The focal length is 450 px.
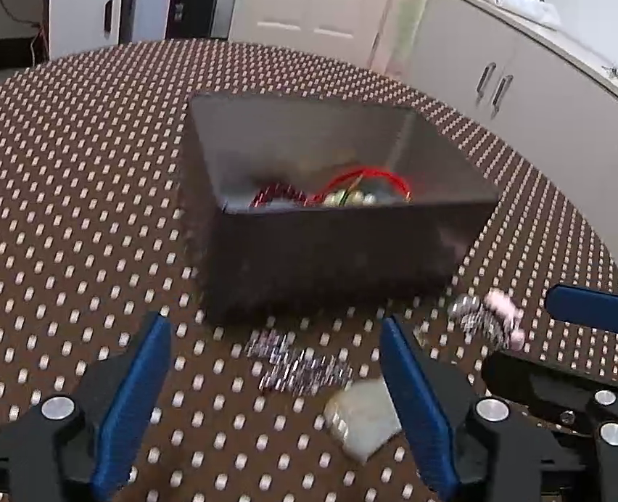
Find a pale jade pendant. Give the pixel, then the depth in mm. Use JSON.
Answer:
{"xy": [362, 421], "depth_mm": 171}

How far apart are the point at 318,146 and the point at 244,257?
0.381 ft

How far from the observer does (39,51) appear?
166.3 cm

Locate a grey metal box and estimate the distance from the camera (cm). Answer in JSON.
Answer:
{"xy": [333, 244], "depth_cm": 18.3}

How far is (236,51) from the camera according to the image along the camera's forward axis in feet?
1.449

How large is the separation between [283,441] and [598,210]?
0.957 metres

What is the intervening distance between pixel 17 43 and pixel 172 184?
6.929 feet

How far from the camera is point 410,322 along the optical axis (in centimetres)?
22.8

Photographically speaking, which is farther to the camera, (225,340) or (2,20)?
(2,20)

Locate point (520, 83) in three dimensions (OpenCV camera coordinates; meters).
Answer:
(0.544, -0.407, 0.980)

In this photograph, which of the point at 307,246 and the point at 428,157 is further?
the point at 428,157

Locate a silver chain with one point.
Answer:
(297, 367)

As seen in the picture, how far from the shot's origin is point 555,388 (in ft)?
0.406

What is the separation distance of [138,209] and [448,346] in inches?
7.24

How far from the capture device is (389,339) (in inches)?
4.47

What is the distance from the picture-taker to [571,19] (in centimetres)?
120.5

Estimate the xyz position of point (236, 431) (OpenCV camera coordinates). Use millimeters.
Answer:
(-27, 71, 163)

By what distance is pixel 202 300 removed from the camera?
198mm

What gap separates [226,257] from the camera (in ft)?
0.550

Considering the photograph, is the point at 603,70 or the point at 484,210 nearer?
the point at 484,210
